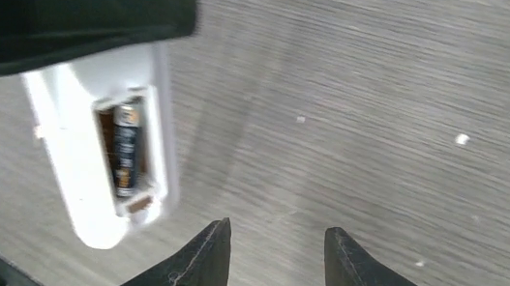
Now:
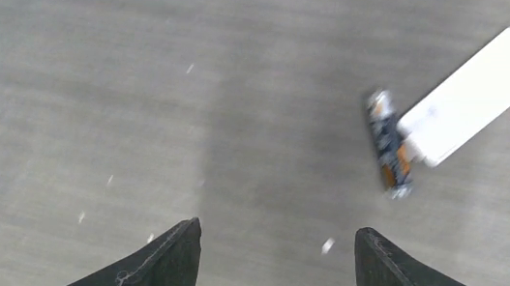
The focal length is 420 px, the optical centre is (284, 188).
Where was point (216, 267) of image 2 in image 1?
[352, 150]
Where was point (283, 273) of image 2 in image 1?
[412, 162]
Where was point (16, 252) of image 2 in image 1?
[189, 123]
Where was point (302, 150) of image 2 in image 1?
[449, 51]
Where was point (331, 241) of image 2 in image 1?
[464, 136]
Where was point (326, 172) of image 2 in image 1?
[468, 72]
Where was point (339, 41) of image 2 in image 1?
out of view
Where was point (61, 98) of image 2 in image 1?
[251, 0]
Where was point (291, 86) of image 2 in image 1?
out of view
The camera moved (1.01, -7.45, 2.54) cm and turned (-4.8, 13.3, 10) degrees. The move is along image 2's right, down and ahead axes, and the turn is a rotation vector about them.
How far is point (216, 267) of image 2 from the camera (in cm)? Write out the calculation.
Match in image 1: (352, 150)
Lens distortion: small
With the camera's turn undone = (352, 150) rotated by (4.8, -13.3, -10) degrees = (244, 112)
Shift in y = 112 − 267 = -155 px
Pixels from centre = 112 − 188 = -76 px
Depth = (focal length × move down − pixels from centre × move ahead) / shift = (420 × (-7.45) − (-76) × 2.54) / (-155) = (-3129 − (-193.04)) / (-155) = -2935.96 / (-155) = 18.9 cm
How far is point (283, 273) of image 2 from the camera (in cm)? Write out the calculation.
Match in image 1: (412, 162)
Lens distortion: small
With the camera's turn undone = (412, 162) rotated by (4.8, -13.3, -10) degrees = (303, 115)
Shift in y = 115 − 273 = -158 px
Pixels from centre = 115 − 188 = -73 px
Depth = (focal length × move down − pixels from centre × move ahead) / shift = (420 × (-7.45) − (-73) × 2.54) / (-158) = (-3129 − (-185.42)) / (-158) = -2943.58 / (-158) = 18.6 cm
